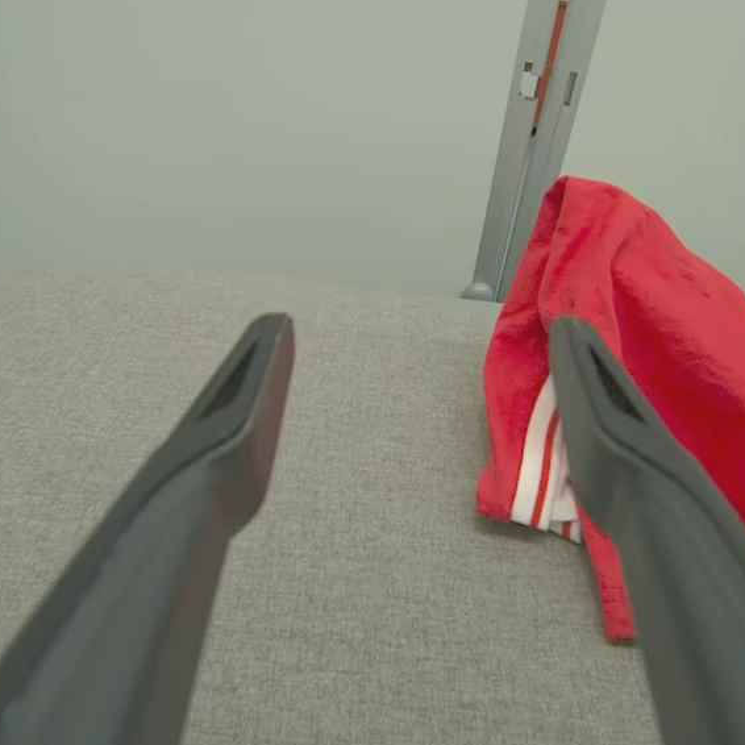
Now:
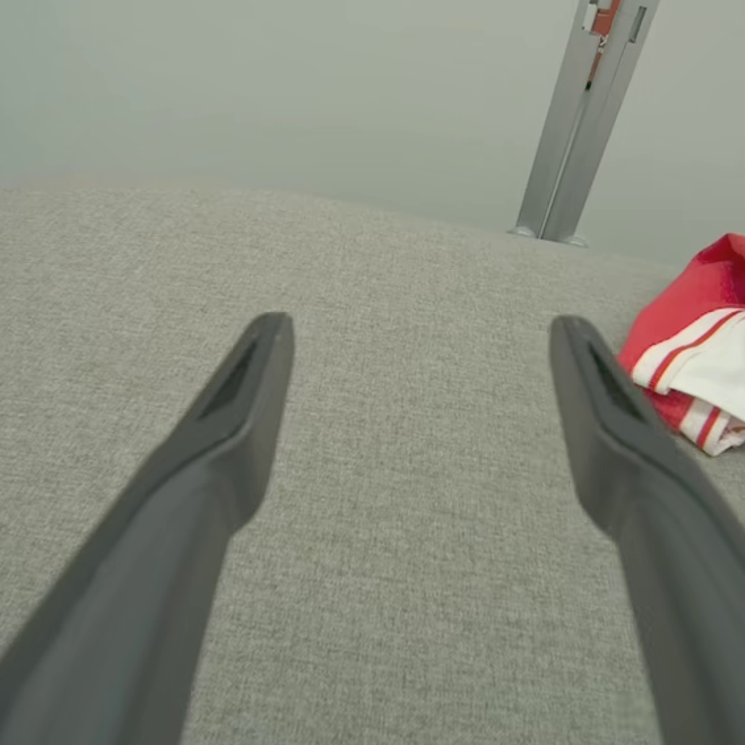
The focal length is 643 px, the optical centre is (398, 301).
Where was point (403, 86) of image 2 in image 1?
[352, 157]
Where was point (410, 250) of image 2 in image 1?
[361, 328]
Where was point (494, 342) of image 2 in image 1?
[443, 417]
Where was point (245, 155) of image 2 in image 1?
[202, 232]
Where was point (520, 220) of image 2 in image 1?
[475, 281]
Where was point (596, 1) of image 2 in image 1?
[531, 69]
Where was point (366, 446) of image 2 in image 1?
[321, 536]
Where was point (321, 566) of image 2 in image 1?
[280, 664]
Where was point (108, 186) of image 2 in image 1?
[64, 282]
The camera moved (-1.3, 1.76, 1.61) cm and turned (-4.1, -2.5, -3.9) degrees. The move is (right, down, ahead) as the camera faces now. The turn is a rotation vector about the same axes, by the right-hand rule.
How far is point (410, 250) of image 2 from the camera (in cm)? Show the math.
Same point in image 1: (361, 328)
Lens distortion: small
Without the rotation = (361, 328) rotated by (4.1, 2.5, 3.9) degrees = (389, 280)
Shift in y = 280 - 250 = 30 px
Pixels from centre = 280 - 301 = -21 px
Depth = (focal length * move down - pixels from centre * move ahead) / shift = (643 * 1.76 - (-21) * 1.61) / 30 = (1131.68 - (-33.81)) / 30 = 1165.49 / 30 = 38.8 cm
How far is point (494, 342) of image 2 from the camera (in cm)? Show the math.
Same point in image 1: (443, 417)
Lens distortion: small
Without the rotation = (443, 417) rotated by (4.1, 2.5, 3.9) degrees = (464, 374)
Shift in y = 374 - 342 = 32 px
Pixels from centre = 374 - 301 = 73 px
Depth = (focal length * move down - pixels from centre * move ahead) / shift = (643 * 1.76 - 73 * 1.61) / 32 = (1131.68 - 117.53) / 32 = 1014.15 / 32 = 31.7 cm
